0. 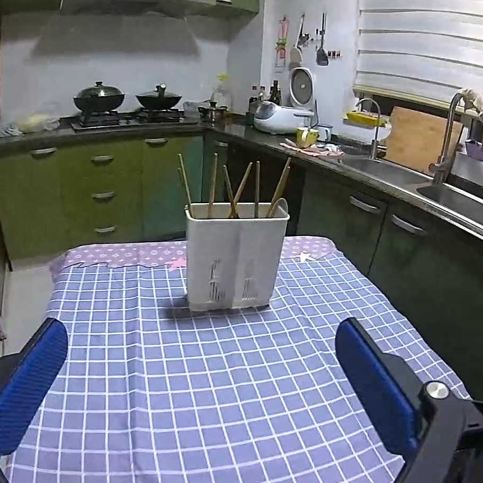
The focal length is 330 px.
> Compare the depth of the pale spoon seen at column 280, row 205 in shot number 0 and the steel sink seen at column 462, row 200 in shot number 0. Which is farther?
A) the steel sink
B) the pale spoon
A
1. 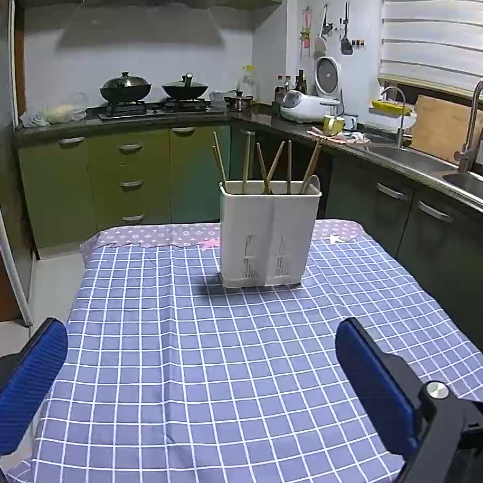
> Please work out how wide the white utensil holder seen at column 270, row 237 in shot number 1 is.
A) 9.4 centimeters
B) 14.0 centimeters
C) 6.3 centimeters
B
